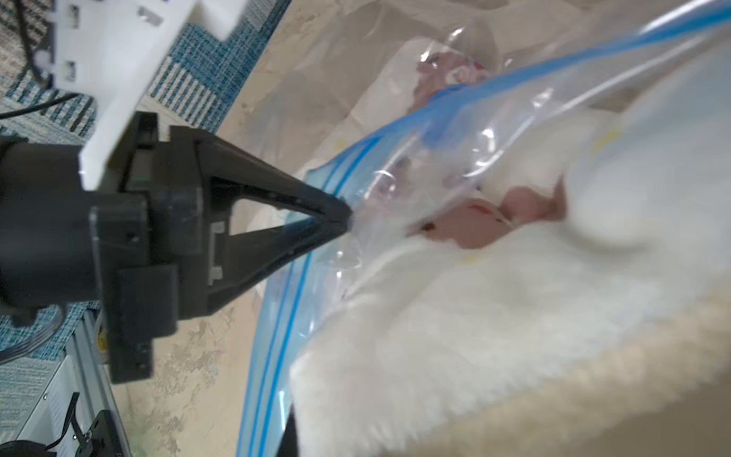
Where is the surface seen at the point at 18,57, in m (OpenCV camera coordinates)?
(-0.473, -0.217, 0.416)

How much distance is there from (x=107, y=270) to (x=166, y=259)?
0.65 inches

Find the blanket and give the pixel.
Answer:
[530, 334]

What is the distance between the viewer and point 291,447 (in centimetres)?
7.3

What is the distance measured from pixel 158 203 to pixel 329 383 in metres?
0.07

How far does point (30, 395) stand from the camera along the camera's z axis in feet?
1.87

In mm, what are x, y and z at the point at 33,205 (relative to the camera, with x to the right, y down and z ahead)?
(-109, -7, 103)

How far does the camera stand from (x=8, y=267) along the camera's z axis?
0.336 feet

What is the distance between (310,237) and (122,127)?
9.3 cm

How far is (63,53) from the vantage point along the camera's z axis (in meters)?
0.10

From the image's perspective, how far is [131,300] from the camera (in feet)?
0.34

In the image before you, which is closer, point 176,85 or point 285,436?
point 285,436

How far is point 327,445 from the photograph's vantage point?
0.07 metres

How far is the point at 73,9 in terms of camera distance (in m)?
0.10

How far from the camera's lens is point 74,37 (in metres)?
0.10

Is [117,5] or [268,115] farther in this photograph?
[268,115]

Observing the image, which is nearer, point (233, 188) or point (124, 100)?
point (124, 100)

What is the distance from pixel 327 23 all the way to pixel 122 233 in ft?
1.67
